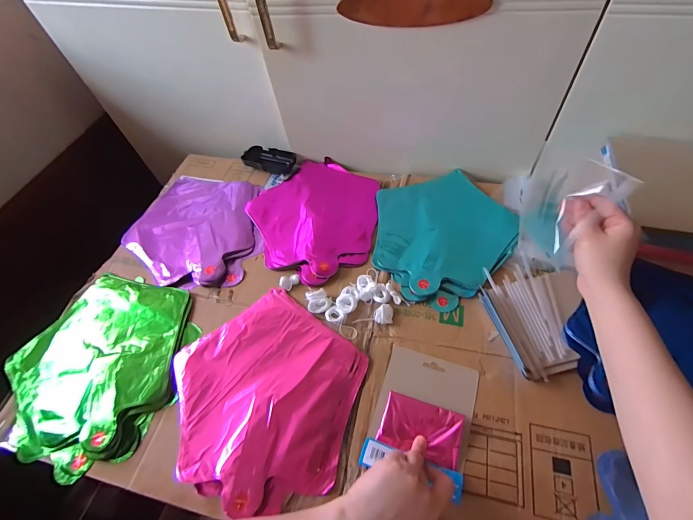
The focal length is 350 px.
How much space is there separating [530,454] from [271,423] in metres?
0.308

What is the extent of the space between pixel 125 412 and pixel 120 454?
49 millimetres

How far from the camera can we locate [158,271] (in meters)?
0.588

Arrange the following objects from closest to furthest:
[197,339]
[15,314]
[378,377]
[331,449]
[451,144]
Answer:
[331,449] < [378,377] < [197,339] < [451,144] < [15,314]

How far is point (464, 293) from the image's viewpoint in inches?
20.10

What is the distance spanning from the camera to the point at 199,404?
0.457m

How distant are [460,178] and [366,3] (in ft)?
1.041

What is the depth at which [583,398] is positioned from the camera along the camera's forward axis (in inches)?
16.67

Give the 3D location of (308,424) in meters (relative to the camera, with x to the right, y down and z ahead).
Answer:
(-0.046, 0.201, 0.426)

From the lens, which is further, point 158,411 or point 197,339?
point 197,339

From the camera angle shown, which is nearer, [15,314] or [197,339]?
[197,339]

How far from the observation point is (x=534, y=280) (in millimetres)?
507

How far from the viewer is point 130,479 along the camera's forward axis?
431 mm

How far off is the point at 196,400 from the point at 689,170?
0.746 metres

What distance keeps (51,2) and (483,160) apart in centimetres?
89.1

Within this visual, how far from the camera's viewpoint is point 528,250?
0.534 metres

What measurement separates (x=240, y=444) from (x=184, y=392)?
10.8 cm

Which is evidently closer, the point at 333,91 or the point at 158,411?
the point at 158,411

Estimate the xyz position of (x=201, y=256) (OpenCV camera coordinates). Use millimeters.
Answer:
(-243, -6, 586)

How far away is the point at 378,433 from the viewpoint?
42.5cm

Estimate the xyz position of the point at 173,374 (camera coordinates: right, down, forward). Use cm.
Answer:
(-23.9, 15.8, 48.5)

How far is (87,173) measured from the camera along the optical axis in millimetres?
945

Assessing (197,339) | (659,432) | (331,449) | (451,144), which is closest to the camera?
(659,432)
